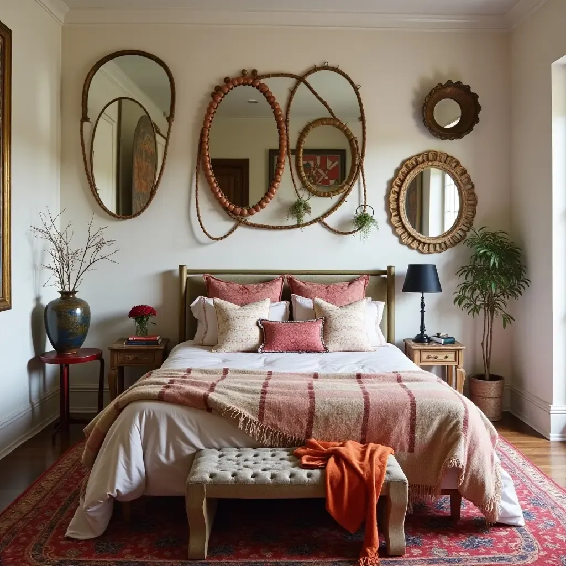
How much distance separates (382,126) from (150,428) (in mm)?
3281

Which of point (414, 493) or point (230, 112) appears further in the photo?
point (230, 112)

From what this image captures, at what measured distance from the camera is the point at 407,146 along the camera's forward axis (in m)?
4.86

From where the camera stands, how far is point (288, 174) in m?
4.82

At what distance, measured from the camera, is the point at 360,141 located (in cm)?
485

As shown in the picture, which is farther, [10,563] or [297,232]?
[297,232]

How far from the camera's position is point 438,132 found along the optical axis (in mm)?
4785

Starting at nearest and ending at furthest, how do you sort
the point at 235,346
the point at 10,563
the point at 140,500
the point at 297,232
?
the point at 10,563
the point at 140,500
the point at 235,346
the point at 297,232

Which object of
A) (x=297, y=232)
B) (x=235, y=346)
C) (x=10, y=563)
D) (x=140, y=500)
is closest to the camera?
(x=10, y=563)

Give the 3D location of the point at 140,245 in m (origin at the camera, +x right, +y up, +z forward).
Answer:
(-1.21, 0.32, 4.82)

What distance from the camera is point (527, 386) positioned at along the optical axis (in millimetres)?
4594

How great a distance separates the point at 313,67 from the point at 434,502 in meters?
3.50

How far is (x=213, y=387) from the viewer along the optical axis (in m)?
2.94

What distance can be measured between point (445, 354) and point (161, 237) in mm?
2523

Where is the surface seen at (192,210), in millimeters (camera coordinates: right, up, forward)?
(-769, 610, 4816)

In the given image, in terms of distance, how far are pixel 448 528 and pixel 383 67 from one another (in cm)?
365

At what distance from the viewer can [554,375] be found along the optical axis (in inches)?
164

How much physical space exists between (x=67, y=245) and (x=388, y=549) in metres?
3.45

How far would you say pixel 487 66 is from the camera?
15.9 feet

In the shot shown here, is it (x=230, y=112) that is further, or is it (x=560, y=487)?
(x=230, y=112)

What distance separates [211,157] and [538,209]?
8.64 ft

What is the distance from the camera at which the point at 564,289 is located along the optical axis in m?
4.17

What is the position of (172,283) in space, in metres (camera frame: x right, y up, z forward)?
(-0.94, -0.01, 4.84)
